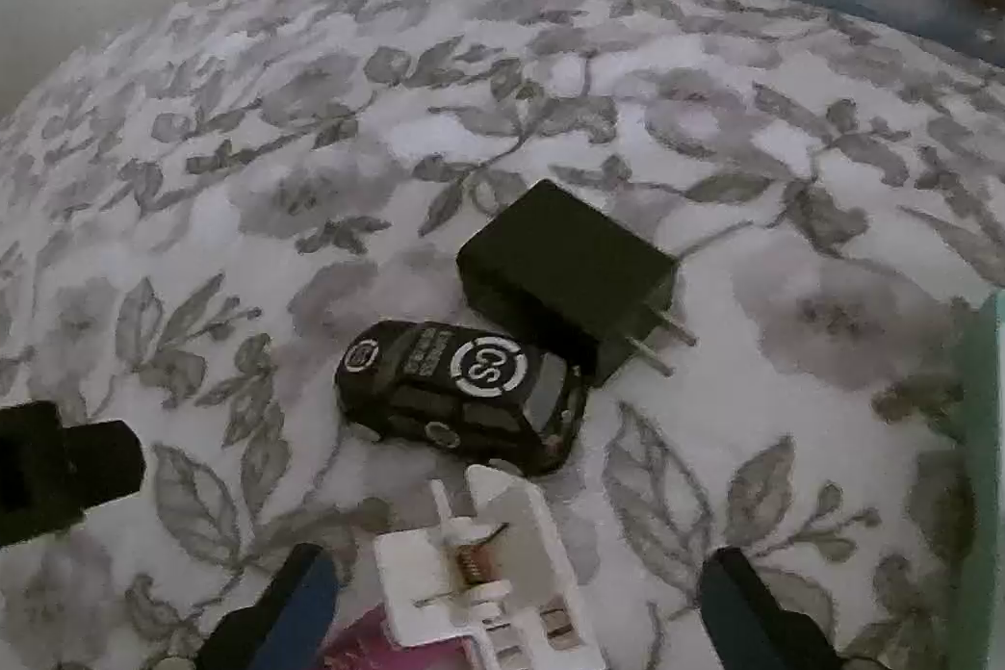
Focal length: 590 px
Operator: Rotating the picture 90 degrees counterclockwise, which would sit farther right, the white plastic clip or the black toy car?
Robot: the white plastic clip
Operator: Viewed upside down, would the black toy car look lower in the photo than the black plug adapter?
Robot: no
